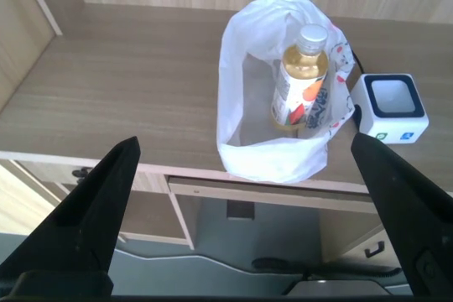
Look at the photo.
* **the white cap width estimate:** 1.4 in
* **object length the bottle:** 6.8 in
* **estimated depth of the bottle:** 14.8 in
* **object width the bottle:** 2.5 in
